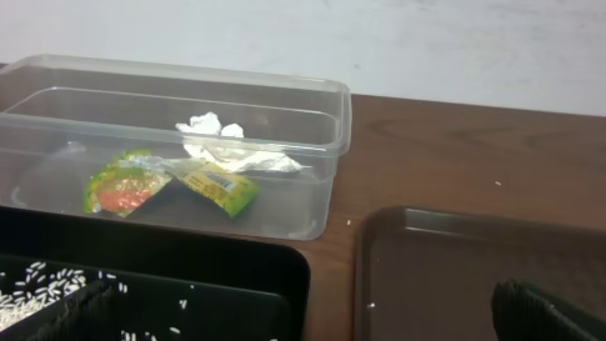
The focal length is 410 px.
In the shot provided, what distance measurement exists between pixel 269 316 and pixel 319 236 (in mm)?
91

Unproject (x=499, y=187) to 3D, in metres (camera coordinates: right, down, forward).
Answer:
(0.208, 0.018, 0.429)

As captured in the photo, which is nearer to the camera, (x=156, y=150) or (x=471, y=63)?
(x=156, y=150)

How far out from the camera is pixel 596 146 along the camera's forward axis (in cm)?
51.7

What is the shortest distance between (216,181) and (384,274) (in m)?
0.15

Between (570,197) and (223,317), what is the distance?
1.214 ft

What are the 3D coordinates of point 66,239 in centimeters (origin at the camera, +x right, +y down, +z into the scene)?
(-17.4, 5.0, 29.8)

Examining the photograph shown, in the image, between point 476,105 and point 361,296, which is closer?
point 361,296

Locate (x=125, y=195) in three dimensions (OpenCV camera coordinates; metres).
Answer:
(-0.147, 0.021, 0.337)

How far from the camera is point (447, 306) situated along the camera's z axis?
0.972 ft

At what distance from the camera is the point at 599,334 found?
0.223 feet

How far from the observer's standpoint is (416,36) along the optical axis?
1.821ft

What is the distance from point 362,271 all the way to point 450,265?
7.5cm

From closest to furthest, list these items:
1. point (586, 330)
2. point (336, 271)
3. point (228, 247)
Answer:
point (586, 330) < point (228, 247) < point (336, 271)

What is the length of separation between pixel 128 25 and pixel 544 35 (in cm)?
58.1

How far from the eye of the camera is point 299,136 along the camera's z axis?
0.41 metres

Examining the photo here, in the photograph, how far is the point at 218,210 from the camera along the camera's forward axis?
0.34 meters

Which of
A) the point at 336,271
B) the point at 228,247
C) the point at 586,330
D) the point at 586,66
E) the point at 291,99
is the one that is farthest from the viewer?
the point at 586,66

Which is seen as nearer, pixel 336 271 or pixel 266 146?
pixel 266 146

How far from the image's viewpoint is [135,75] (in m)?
0.41

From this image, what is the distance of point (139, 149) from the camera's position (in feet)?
0.99

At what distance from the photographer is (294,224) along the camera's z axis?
338mm

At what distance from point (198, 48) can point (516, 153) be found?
1.485 feet
